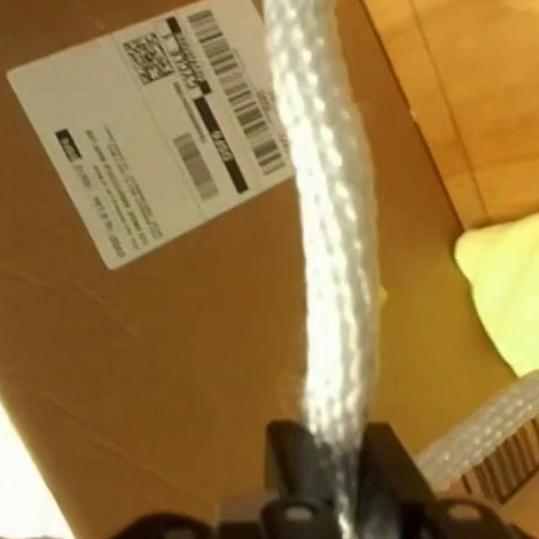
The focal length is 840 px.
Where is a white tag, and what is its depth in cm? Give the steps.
Pixel: (149, 102)
Endpoints: (124, 29), (217, 214)
Apparent size = √((217 − 124)² + (214 − 29)²) = 207 px
True size ≈ 10.4 cm
Depth = focal length × true size / apparent size = 840 × 10.4 / 207 = 42.2 cm
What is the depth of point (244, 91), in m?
0.456
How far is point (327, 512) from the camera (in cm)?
13.0
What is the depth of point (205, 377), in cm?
42.2
